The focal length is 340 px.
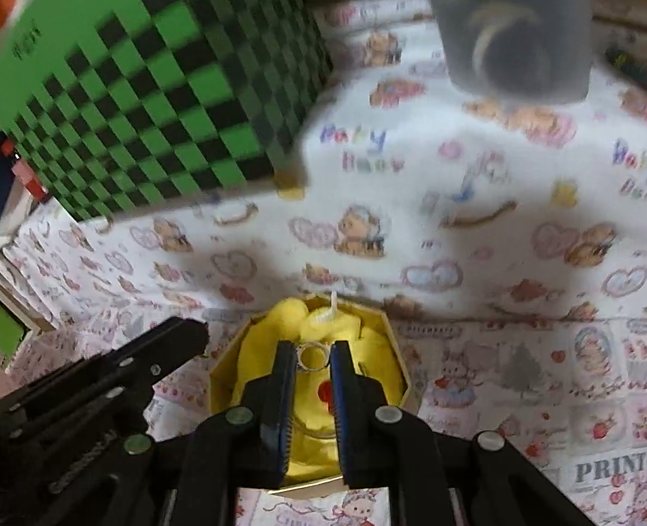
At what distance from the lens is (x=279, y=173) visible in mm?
155

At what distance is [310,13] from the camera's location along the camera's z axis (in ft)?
0.572

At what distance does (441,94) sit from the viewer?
133 millimetres

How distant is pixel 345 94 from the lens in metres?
0.164

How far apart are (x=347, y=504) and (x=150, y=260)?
230 millimetres

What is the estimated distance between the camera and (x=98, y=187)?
15.8cm

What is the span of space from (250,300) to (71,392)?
0.519ft

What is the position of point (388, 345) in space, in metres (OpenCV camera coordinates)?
(0.038, 0.048, 0.187)

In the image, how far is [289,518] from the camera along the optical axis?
15.6cm

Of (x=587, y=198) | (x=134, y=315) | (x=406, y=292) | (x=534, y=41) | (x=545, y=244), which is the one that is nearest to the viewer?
(x=534, y=41)

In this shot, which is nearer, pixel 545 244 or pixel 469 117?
pixel 469 117

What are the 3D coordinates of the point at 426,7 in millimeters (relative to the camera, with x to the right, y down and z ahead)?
(67, -162, 161)

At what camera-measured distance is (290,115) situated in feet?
0.466

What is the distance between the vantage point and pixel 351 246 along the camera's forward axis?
18.3 cm

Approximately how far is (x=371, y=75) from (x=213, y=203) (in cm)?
12.0

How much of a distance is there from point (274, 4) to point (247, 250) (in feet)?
0.488

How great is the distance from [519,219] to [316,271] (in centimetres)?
12.5

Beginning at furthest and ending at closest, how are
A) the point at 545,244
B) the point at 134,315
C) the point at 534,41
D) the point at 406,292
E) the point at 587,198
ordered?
1. the point at 134,315
2. the point at 406,292
3. the point at 545,244
4. the point at 587,198
5. the point at 534,41

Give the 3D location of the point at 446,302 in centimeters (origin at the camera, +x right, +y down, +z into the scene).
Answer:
(7.7, 2.5, 20.1)

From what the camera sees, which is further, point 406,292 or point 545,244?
point 406,292

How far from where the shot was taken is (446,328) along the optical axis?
0.695ft

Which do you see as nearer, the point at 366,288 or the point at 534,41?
the point at 534,41

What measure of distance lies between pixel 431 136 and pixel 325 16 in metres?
0.135
